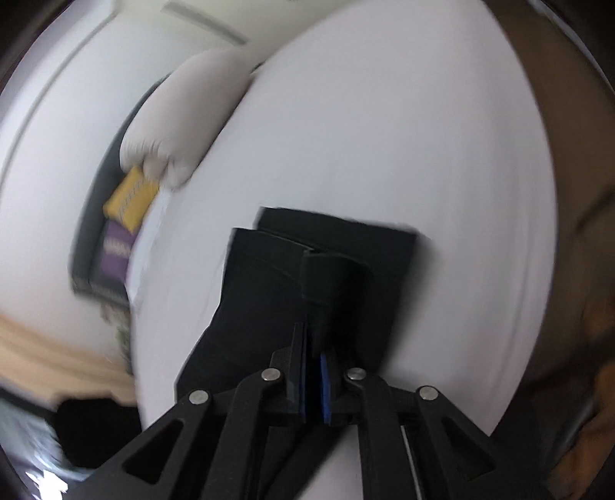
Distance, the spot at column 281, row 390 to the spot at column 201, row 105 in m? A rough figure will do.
0.92
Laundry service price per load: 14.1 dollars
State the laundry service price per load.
14.1 dollars
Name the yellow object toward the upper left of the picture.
a cushion
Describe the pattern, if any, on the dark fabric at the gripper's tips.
plain, no visible pattern
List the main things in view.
A bed with a white sheet, a folded black cloth, a rolled or bundled white item, yellow and purple cushions, and a black gripper.
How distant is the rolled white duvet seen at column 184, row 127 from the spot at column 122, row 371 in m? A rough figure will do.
2.01
